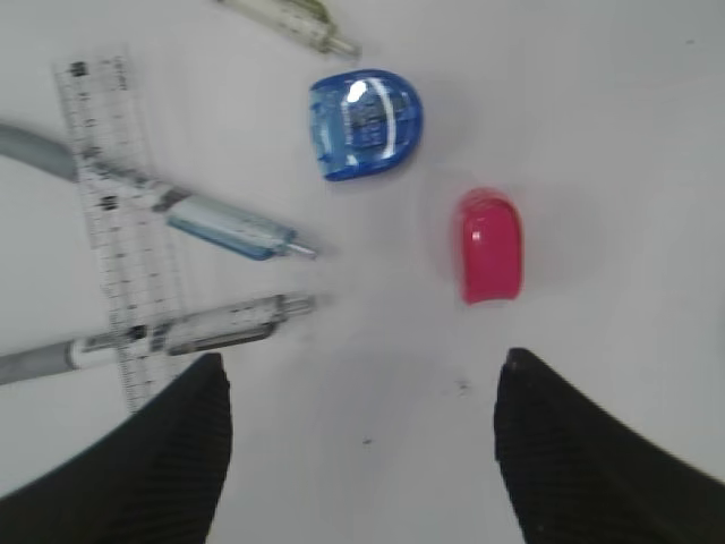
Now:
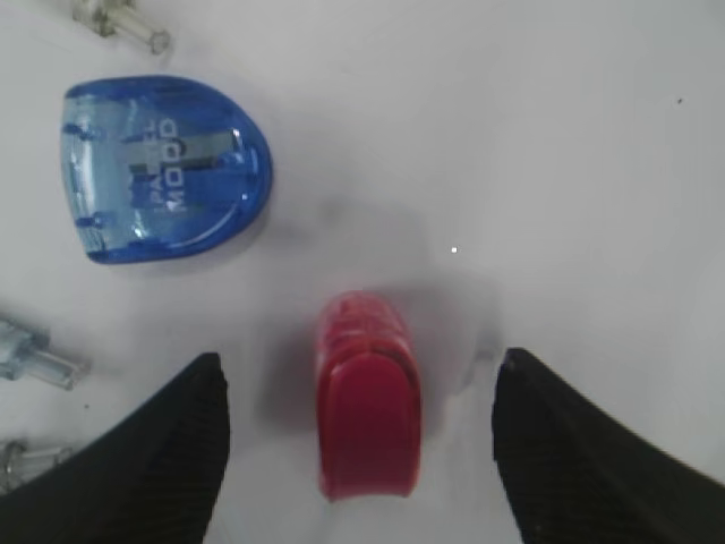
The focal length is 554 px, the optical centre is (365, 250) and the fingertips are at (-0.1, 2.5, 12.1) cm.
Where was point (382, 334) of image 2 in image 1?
[498, 197]
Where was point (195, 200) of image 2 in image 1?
[385, 137]
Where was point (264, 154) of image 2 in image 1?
[421, 107]
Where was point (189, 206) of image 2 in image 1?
[382, 141]
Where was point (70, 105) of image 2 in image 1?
[314, 94]
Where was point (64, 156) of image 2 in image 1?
[310, 123]
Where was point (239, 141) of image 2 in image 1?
[408, 100]
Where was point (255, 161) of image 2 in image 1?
[417, 111]
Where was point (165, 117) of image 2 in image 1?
[367, 93]
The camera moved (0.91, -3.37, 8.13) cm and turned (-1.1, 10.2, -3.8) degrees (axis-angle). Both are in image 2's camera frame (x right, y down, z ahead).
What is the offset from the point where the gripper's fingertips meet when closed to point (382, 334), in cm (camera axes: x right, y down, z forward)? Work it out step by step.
Same point in image 1: (498, 197)
Lens distortion: small
Without the rotation = (498, 197) rotated by (1.1, -10.2, 3.8) degrees = (401, 193)
Disparity in y = 193 - 334 = -141 px
Pixels from centre = 193 - 250 = -57 px
Depth = (focal length · move down - pixels from centre · move ahead) / disparity = (554 · (-3.37) - (-57) · 8.13) / (-141) = (-1866.98 - (-463.41)) / (-141) = -1403.57 / (-141) = 10.0 cm
Right of the camera = (x - centre x) · depth / focal length = (382 - 365) · 10.0 / 554 = 0.3 cm
Down from the camera = (y - centre y) · depth / focal length = (334 - 250) · 10.0 / 554 = 1.5 cm
From the fingertips = (right, down, depth) - fingertips = (0.3, 1.5, 10.0) - (-0.1, 2.5, 12.1) = (0.4, -1.0, -2.1) cm
If I closed now, would that point be between the fingertips? no
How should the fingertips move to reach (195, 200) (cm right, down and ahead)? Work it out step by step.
Same point in image 1: (385, 137)
Lens distortion: small
Without the rotation = (385, 137) rotated by (1.1, -10.2, 3.8) degrees = (294, 123)
Disparity in x = 294 - 195 = 99 px
Pixels from centre = 294 - 365 = -71 px
Depth = (focal length · move right - pixels from centre · move ahead) / disparity = (554 · 0.91 - (-71) · 8.13) / 99 = (504.14 - (-577.23)) / 99 = 1081.37 / 99 = 10.9 cm
Right of the camera = (x - centre x) · depth / focal length = (195 - 365) · 10.9 / 554 = -3.3 cm
Down from the camera = (y - centre y) · depth / focal length = (200 - 250) · 10.9 / 554 = -1.0 cm
From the fingertips = (right, down, depth) - fingertips = (-3.3, -1.0, 10.9) - (-0.1, 2.5, 12.1) = (-3.2, -3.5, -1.2) cm
If I closed now, would that point be between the fingertips? no
